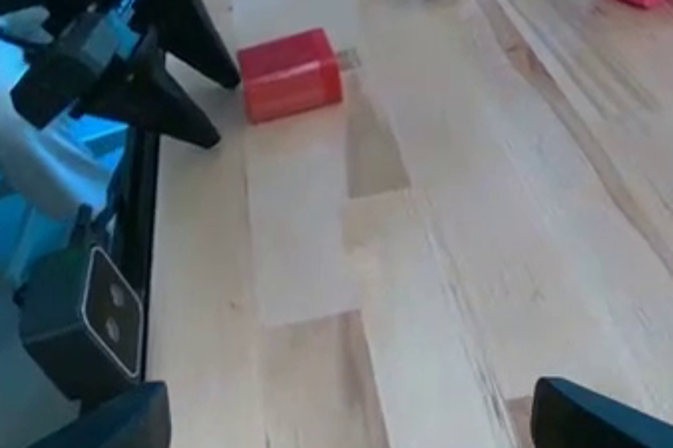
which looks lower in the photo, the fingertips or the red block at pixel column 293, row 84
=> In the photo, the fingertips appear lower than the red block at pixel column 293, row 84.
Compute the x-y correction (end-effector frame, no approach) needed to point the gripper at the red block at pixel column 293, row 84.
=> Relative to where the gripper currently aims, the red block at pixel column 293, row 84 lies 1.7 cm left and 3.8 cm up.
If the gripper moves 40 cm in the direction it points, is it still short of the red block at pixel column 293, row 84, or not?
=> no
